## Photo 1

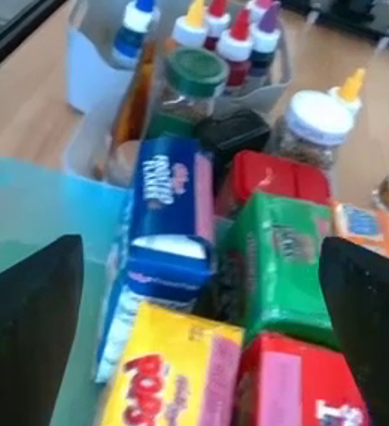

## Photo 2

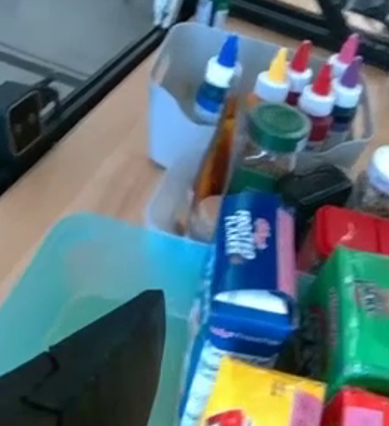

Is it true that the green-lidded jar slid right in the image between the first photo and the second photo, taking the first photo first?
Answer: Yes.
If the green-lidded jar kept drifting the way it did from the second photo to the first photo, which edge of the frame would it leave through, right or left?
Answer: Left.
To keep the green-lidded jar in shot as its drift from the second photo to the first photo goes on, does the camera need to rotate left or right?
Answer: Left.
